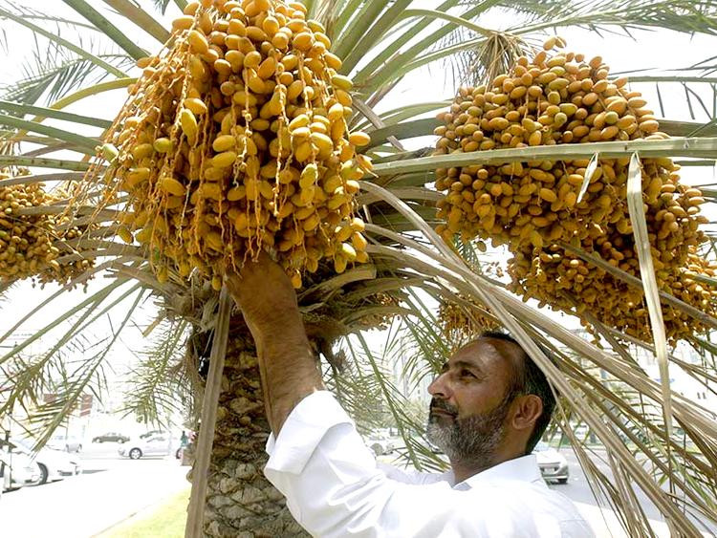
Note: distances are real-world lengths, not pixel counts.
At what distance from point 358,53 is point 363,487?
1326 mm

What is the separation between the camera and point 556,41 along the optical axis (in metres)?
1.67

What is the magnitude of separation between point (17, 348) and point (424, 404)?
3.92 meters

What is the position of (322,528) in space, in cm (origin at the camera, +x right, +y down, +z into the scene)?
(-7, 51, 123)

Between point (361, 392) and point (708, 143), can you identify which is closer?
point (708, 143)

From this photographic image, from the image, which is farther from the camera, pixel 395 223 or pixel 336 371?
pixel 336 371

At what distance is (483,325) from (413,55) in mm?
1309

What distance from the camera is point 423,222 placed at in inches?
59.8

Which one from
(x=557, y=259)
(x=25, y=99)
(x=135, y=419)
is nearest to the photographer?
(x=557, y=259)

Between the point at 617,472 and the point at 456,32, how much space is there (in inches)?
127

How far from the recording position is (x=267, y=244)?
46.1 inches

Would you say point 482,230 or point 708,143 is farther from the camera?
point 482,230

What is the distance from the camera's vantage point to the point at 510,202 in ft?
4.73

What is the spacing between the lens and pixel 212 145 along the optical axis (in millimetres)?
1043

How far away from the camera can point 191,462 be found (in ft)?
7.93

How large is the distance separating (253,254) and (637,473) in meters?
0.79

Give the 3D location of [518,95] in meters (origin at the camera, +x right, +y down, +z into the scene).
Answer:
(0.39, -0.42, 1.50)

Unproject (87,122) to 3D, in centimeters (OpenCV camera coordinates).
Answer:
(-81, -44, 187)

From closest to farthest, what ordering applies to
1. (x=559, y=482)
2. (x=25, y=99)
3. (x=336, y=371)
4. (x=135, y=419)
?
1. (x=336, y=371)
2. (x=25, y=99)
3. (x=135, y=419)
4. (x=559, y=482)

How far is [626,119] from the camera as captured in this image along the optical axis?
54.9 inches

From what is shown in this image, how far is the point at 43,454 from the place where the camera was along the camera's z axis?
16.4 meters

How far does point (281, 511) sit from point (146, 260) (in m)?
0.96

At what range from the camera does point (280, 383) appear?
1.33 meters
